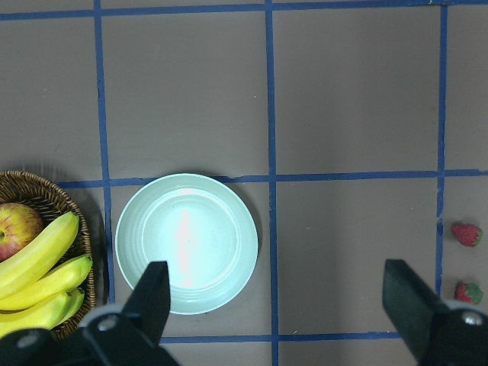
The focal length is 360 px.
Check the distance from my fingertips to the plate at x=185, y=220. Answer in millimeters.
367
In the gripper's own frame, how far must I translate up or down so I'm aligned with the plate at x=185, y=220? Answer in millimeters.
down by 89
